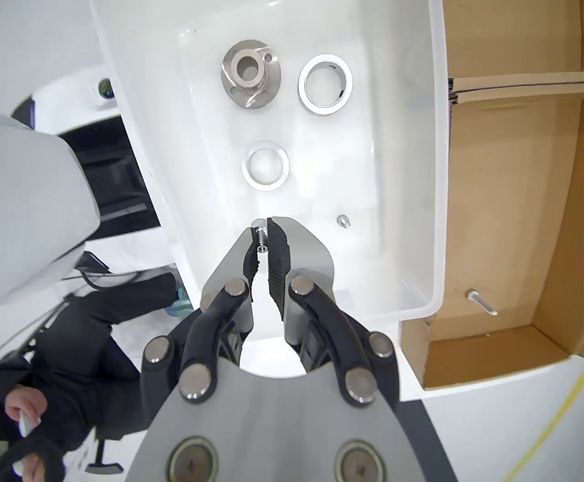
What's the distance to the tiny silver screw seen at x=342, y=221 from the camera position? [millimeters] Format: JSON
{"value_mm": 242}
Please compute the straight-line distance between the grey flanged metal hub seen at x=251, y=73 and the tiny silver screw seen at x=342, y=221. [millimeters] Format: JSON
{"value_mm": 169}
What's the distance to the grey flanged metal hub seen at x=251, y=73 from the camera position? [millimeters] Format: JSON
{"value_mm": 192}
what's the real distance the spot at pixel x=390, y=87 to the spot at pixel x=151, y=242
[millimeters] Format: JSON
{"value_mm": 678}
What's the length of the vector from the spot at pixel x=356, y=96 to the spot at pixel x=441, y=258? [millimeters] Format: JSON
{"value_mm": 165}
